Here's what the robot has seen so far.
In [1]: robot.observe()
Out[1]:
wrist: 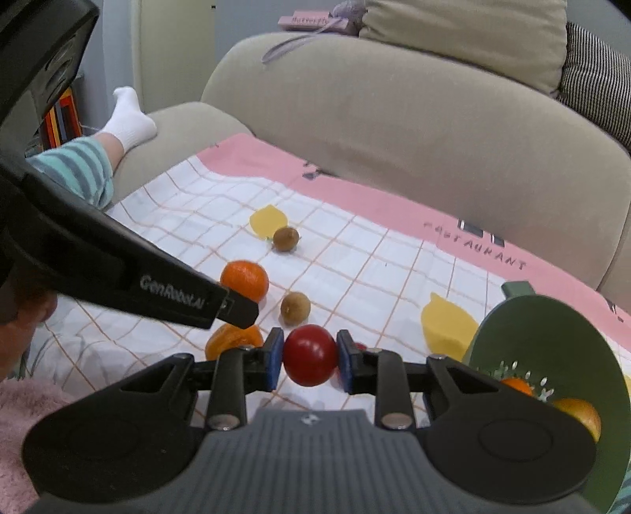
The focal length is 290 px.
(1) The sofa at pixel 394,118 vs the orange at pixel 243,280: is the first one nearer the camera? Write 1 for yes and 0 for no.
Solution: 0
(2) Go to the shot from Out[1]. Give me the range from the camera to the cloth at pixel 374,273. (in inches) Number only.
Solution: 12.0
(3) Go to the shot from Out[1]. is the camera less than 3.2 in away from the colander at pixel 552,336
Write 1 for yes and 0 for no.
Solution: 0
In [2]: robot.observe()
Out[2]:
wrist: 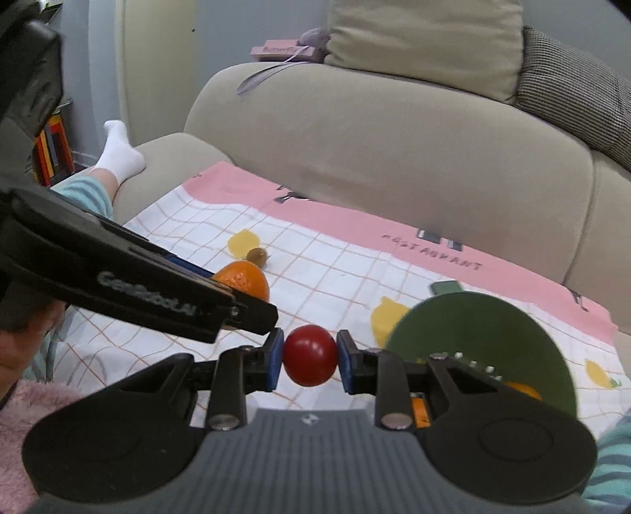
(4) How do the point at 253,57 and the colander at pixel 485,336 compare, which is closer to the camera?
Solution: colander at pixel 485,336
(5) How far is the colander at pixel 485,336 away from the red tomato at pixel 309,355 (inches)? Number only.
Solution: 8.6
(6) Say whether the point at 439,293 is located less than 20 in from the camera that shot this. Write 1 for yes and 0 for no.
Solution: 1
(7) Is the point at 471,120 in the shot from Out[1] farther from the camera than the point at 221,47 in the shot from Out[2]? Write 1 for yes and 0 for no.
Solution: 0
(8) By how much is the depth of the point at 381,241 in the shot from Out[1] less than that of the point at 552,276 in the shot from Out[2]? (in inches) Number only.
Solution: 2.2
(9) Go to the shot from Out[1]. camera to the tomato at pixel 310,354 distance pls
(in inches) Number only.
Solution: 5.1
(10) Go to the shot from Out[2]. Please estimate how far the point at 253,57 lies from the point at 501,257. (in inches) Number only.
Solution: 29.8
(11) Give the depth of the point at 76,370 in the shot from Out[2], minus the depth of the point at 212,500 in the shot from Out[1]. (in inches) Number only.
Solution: 7.6
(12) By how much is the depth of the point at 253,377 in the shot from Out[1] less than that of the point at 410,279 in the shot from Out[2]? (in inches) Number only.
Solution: 11.2
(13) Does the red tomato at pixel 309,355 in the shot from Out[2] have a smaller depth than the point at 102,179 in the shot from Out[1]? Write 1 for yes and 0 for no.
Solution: 1
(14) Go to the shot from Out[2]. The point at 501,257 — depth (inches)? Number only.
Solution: 17.6
